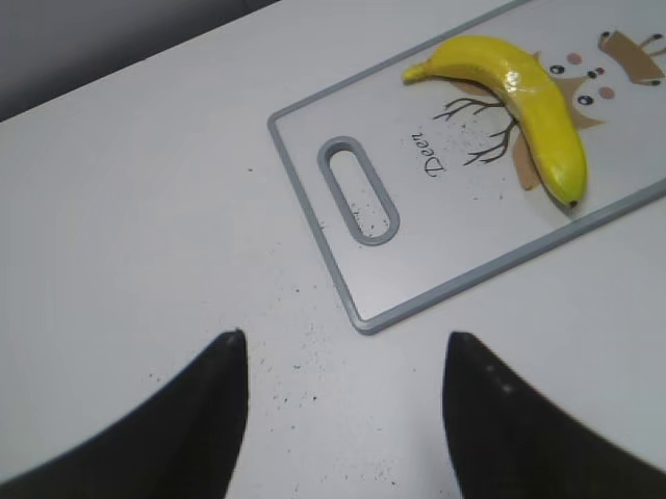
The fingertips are 24.2 centimeters off the tabletop.
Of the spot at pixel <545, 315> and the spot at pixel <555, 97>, the spot at pixel <555, 97> is higher.
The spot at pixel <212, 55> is 0.0 centimeters above the tabletop.
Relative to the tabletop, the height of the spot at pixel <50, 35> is 4.2 centimeters.
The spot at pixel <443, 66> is 2.5 centimeters above the tabletop.
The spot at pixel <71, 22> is 4.5 centimeters above the tabletop.
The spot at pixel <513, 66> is 4.0 centimeters above the tabletop.
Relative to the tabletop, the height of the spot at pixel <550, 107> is 3.8 centimeters.
